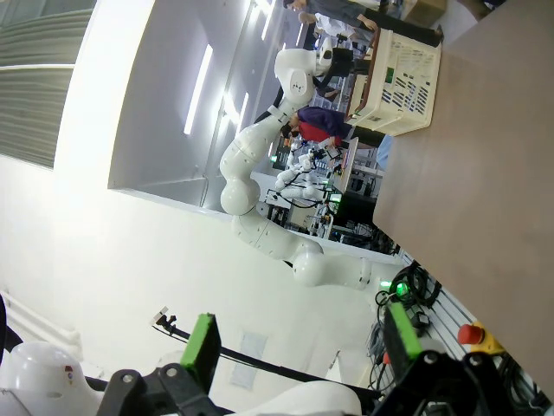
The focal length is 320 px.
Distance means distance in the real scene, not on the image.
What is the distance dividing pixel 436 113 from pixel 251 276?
1.45m

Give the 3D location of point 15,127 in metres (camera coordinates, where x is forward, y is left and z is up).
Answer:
(3.159, 3.479, 1.245)

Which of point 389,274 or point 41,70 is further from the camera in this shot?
point 41,70

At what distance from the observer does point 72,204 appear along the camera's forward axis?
7.409ft

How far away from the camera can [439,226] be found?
2.182 ft

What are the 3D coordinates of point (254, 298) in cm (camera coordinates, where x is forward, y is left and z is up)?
(192.3, 9.3, -49.8)

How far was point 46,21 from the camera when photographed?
303.1 cm

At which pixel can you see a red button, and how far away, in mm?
(472, 332), 445 mm

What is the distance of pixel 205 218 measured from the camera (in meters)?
1.98

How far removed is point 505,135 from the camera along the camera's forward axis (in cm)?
42.2

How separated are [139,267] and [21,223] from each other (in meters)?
1.60

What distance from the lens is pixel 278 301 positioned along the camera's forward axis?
1.89 metres

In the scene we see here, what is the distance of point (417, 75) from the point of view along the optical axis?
73.8cm

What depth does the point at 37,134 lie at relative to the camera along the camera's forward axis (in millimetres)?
3106

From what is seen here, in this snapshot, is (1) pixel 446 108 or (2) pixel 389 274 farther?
(2) pixel 389 274

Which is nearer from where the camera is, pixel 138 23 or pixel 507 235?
pixel 507 235

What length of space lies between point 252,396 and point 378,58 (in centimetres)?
204.8

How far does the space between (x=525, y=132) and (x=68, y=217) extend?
281.9 centimetres
